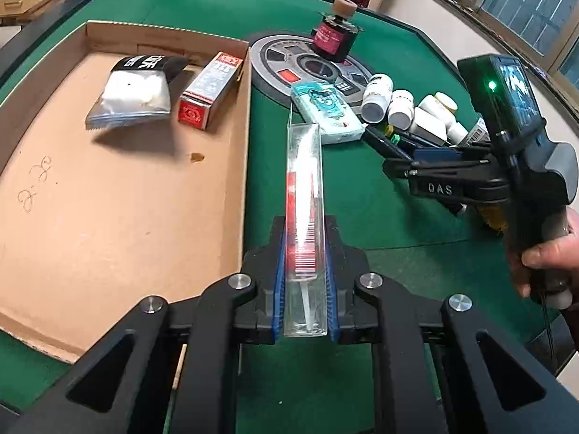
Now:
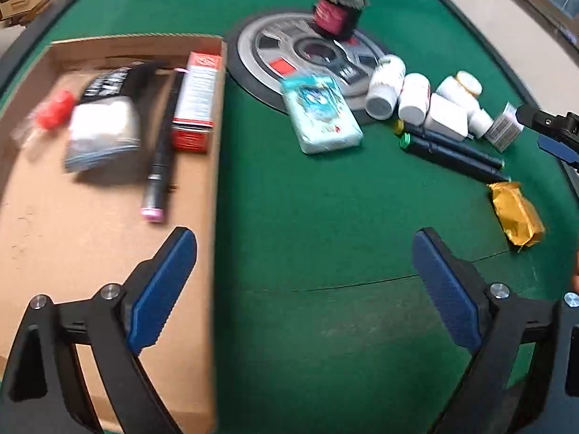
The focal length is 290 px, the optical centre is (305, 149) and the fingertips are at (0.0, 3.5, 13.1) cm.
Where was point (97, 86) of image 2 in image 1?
[132, 62]
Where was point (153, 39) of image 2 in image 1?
[186, 34]
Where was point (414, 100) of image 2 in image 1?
[403, 108]
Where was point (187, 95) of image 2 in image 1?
[216, 84]
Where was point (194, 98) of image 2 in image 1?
[223, 87]
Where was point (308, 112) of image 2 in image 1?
[320, 110]
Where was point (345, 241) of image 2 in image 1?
[351, 215]
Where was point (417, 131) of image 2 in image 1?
[404, 134]
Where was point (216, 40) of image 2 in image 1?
[242, 44]
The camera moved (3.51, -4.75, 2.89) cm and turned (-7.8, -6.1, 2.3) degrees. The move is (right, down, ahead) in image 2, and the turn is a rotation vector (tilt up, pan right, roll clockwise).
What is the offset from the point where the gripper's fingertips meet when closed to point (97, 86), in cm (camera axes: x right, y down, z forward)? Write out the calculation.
In image 1: (132, 62)
Lens distortion: too large to triangulate
Depth ≈ 17.7 cm
Right of the camera ≈ -15.9 cm
Down from the camera ≈ -4.9 cm
Offset = (right, down, depth) - fingertips = (-15.9, -4.9, 17.7) - (0.0, 3.5, 13.1) = (-15.9, -8.4, 4.6) cm
Would closing now pinch that exact spot? no
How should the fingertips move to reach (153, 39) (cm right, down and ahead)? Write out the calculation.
In image 1: (186, 34)
Lens distortion: too large to triangulate
Depth ≈ 23.4 cm
Right of the camera ≈ -14.4 cm
Down from the camera ≈ -10.4 cm
Offset = (right, down, depth) - fingertips = (-14.4, -10.4, 23.4) - (0.0, 3.5, 13.1) = (-14.4, -13.9, 10.3) cm
Would closing now pinch that exact spot? no
